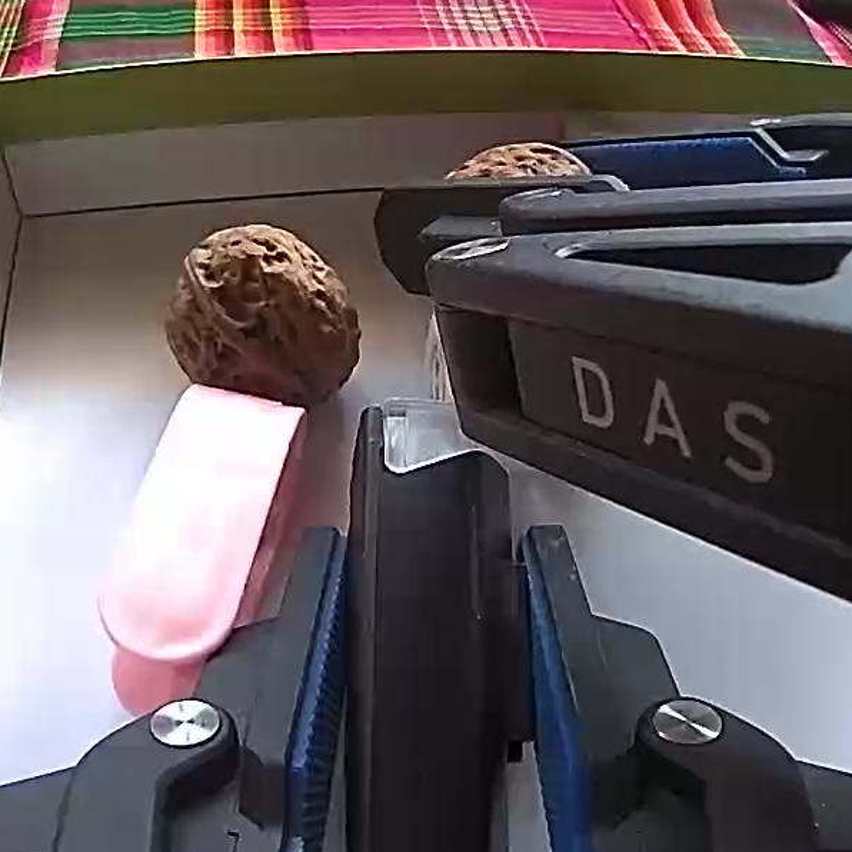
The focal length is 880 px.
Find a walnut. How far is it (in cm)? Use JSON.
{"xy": [259, 318], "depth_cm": 13.0}
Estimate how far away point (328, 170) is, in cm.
17.6
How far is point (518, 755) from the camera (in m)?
0.099
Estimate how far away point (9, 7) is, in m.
0.223
